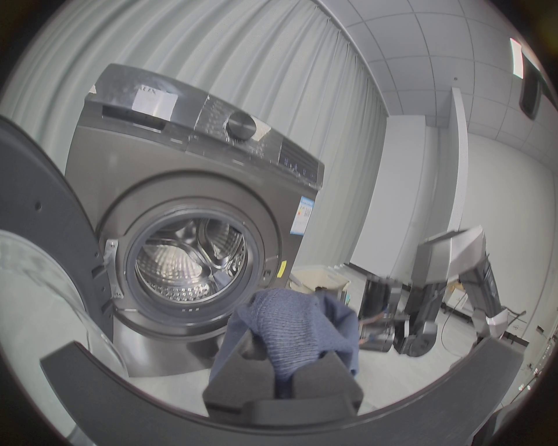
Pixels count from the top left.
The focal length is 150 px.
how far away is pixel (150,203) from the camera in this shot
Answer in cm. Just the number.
21.4
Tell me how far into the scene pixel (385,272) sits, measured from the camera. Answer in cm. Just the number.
194.9
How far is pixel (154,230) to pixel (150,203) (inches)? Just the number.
1.9
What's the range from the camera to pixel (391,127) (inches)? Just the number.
81.2
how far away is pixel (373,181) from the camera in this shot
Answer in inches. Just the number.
85.1
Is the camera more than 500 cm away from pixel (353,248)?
no
